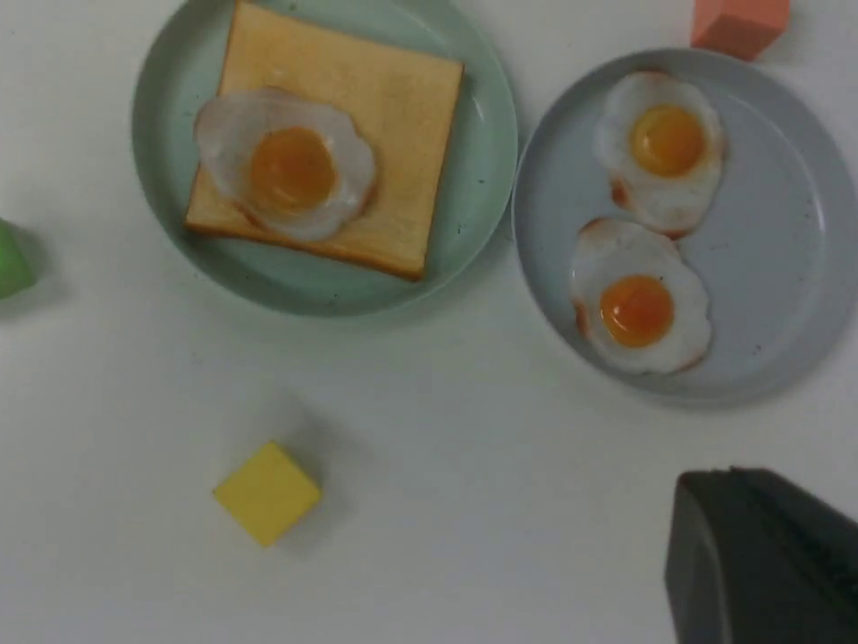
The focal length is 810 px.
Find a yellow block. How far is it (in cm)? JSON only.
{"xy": [265, 491], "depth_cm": 35.5}
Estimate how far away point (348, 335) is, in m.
0.403
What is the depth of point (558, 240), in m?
0.420
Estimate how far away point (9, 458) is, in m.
0.376
